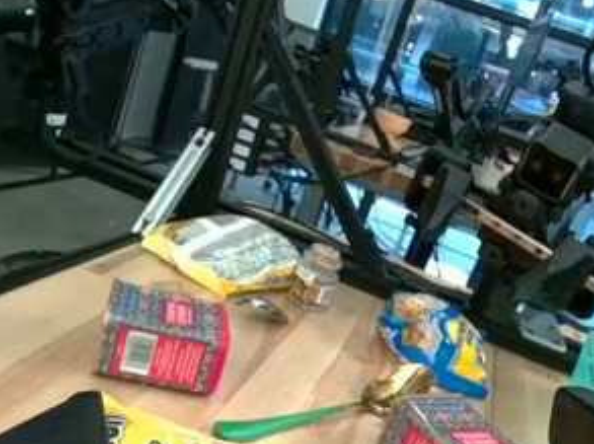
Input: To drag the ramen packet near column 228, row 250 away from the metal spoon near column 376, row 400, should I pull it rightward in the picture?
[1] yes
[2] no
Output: 2
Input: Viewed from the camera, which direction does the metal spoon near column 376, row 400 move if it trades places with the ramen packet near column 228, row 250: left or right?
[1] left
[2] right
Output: 1
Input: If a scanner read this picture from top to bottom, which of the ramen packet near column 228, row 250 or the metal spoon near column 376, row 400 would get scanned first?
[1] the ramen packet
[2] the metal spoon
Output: 1
